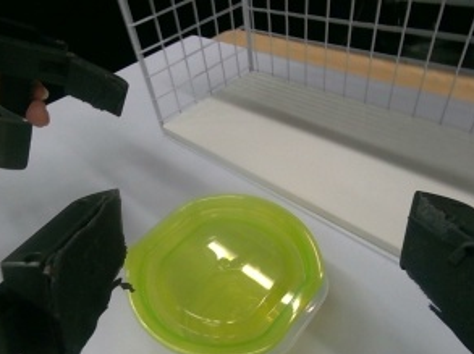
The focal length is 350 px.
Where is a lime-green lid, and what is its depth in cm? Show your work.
Position in the image: (224, 269)
Edge pixels: (160, 340), (288, 212)
Size in pixels = sqrt((288 - 160)**2 + (340 - 212)**2) = 181 px
Real size ~ 10.0 cm
Distance = focal length * real size / size in pixels = 350 * 10.0 / 181 = 19.3 cm
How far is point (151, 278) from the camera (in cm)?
19.6
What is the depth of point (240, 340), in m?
0.162
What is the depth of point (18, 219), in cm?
33.7
